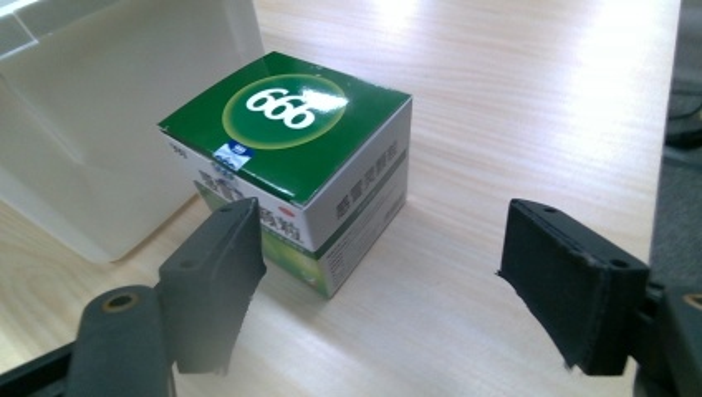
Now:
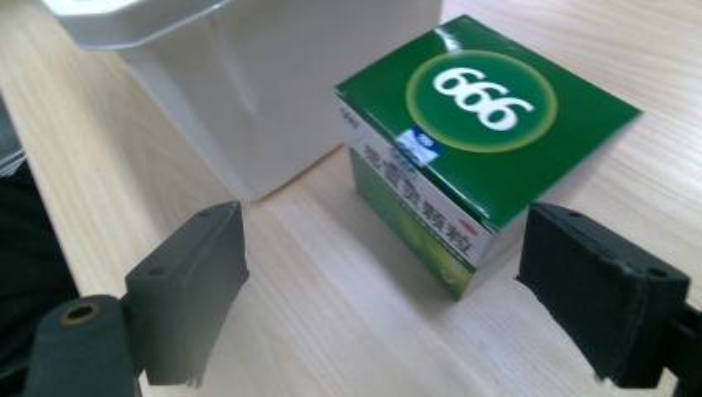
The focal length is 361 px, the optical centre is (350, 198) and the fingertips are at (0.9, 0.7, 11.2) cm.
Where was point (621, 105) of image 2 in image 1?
[396, 92]
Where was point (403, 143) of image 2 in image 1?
[220, 155]
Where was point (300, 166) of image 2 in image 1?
[160, 217]
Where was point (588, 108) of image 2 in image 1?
[371, 99]
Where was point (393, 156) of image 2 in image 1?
[216, 170]
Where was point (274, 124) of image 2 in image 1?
[112, 176]
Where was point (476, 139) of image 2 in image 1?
[282, 139]
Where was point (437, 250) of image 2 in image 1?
[288, 252]
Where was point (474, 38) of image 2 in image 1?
[279, 66]
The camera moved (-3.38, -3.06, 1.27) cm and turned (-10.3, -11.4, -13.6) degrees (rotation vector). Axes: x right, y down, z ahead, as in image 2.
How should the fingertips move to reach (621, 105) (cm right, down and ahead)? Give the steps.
In image 1: (396, 92)
Lens distortion: small
Corrected for the turn = (396, 92) rotated by (10.3, 11.4, 13.6) degrees = (513, 34)
Shift in x = 513 - 621 = -108 px
Pixels from centre = 513 - 350 = 163 px
Depth = (focal length × move right - pixels from centre × move ahead) / shift = (361 × (-3.38) - 163 × 1.27) / (-108) = (-1220.18 - 207.01) / (-108) = -1427.19 / (-108) = 13.2 cm
Right of the camera = (x - centre x) × depth / focal length = (621 - 350) × 13.2 / 361 = 9.9 cm
Down from the camera = (y - centre y) × depth / focal length = (105 - 198) × 13.2 / 361 = -3.4 cm
From the fingertips = (right, down, depth) - fingertips = (9.9, -3.4, 13.2) - (0.9, 0.7, 11.2) = (9.0, -4.1, 2.0) cm
Between the fingers? no
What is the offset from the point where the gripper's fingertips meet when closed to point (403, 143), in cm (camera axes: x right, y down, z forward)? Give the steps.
In image 1: (220, 155)
Lens distortion: small
Corrected for the turn = (220, 155) rotated by (10.3, 11.4, 13.6) degrees = (313, 70)
Shift in x = 313 - 403 = -90 px
Pixels from centre = 313 - 350 = -37 px
Depth = (focal length × move right - pixels from centre × move ahead) / shift = (361 × (-3.38) - (-37) × 1.27) / (-90) = (-1220.18 - (-46.99)) / (-90) = -1173.19 / (-90) = 13.0 cm
Right of the camera = (x - centre x) × depth / focal length = (403 - 350) × 13.0 / 361 = 1.9 cm
Down from the camera = (y - centre y) × depth / focal length = (143 - 198) × 13.0 / 361 = -2.0 cm
From the fingertips = (right, down, depth) - fingertips = (1.9, -2.0, 13.0) - (0.9, 0.7, 11.2) = (1.0, -2.7, 1.8) cm
Between the fingers? no
